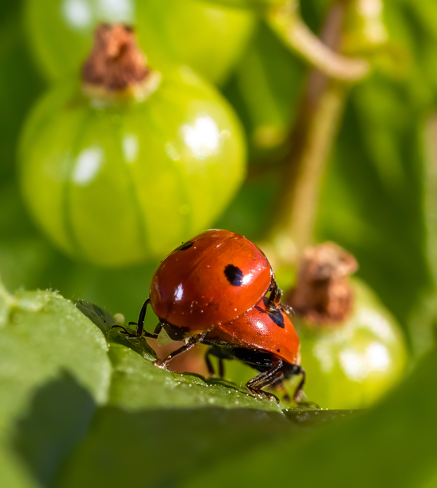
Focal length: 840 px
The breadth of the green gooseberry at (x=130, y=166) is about 0.5 inches.
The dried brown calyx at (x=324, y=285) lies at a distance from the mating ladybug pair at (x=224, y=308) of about 0.5 inches.
